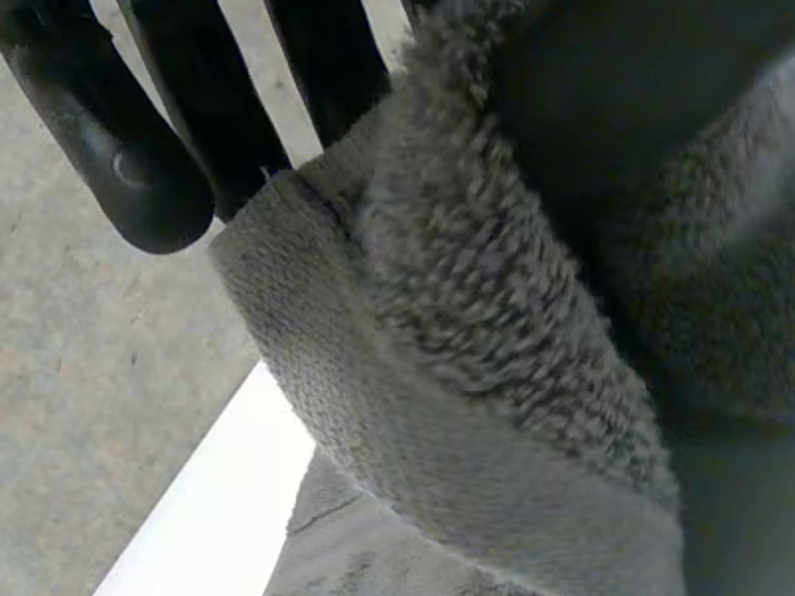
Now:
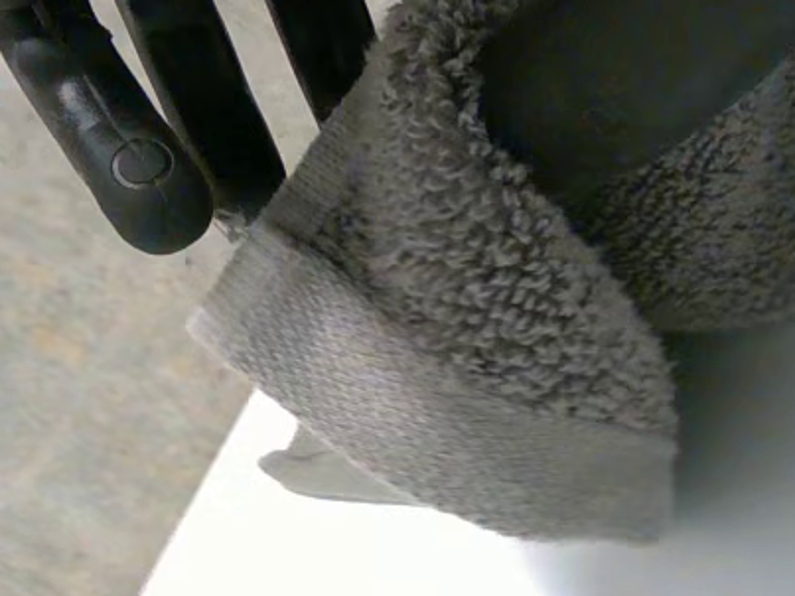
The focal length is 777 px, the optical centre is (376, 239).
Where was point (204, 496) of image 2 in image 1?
[121, 566]
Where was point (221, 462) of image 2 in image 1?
[140, 537]
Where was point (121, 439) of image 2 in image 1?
[55, 509]
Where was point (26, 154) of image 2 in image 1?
[6, 258]
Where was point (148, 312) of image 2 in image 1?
[93, 401]
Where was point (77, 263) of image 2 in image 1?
[38, 353]
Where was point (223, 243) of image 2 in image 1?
[165, 347]
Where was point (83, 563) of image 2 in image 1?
out of view
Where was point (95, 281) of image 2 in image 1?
[51, 370]
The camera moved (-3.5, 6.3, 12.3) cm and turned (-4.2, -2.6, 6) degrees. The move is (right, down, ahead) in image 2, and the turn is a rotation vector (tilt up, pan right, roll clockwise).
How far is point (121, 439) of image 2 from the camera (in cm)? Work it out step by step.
In image 1: (55, 509)
Lens distortion: small
Corrected for the turn = (55, 509) rotated by (4.2, 2.6, -6) degrees = (128, 472)
Parallax in y = 472 - 439 = 33 px
Pixels from centre = 472 - 239 = 233 px
Depth = (focal length * move down - pixels from centre * move ahead) / parallax = (777 * 6.3 - 233 * 12.3) / 33 = (4895.1 - 2865.9) / 33 = 2029.2 / 33 = 61.5 cm
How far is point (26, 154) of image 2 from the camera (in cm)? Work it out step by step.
In image 1: (6, 258)
Lens distortion: small
Corrected for the turn = (6, 258) rotated by (4.2, 2.6, -6) degrees = (50, 237)
Parallax in y = 237 - 154 = 83 px
Pixels from centre = 237 - 239 = -2 px
Depth = (focal length * move down - pixels from centre * move ahead) / parallax = (777 * 6.3 - (-2) * 12.3) / 83 = (4895.1 - (-24.6)) / 83 = 4919.7 / 83 = 59.3 cm
